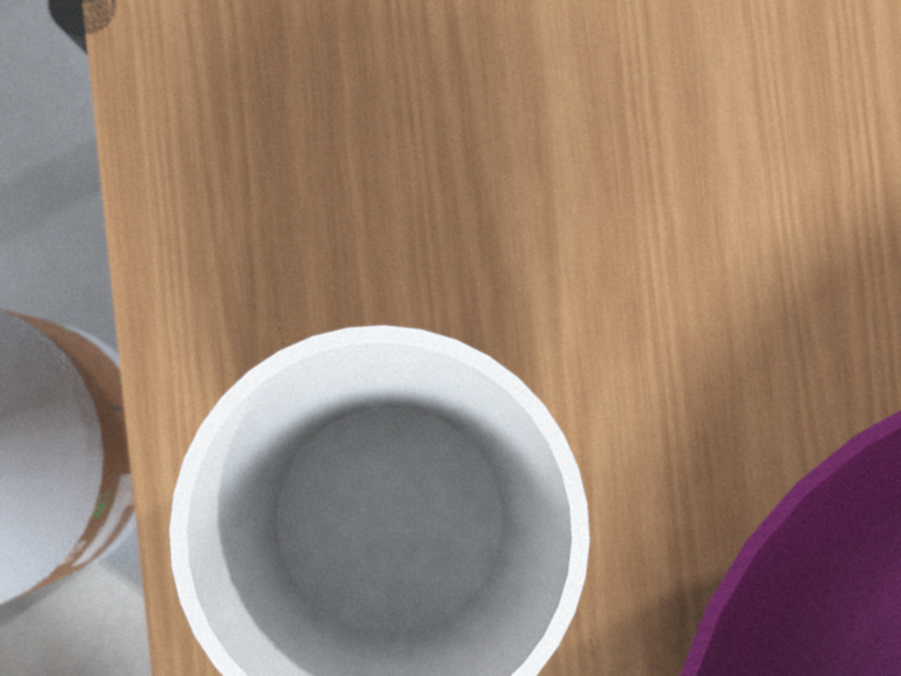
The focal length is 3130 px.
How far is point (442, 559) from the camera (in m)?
0.649
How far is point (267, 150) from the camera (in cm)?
65.5
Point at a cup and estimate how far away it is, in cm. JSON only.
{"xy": [379, 515], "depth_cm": 64.9}
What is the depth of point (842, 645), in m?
0.643
